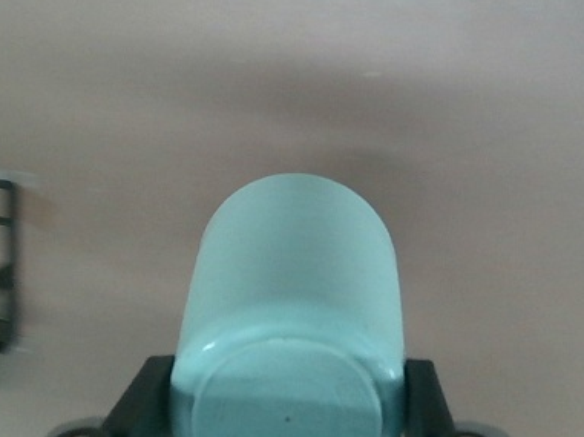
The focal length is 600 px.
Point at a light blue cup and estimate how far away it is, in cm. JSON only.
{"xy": [287, 400], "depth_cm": 13.1}
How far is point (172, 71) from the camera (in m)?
0.39
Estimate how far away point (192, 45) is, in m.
0.38
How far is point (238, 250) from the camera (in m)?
0.16
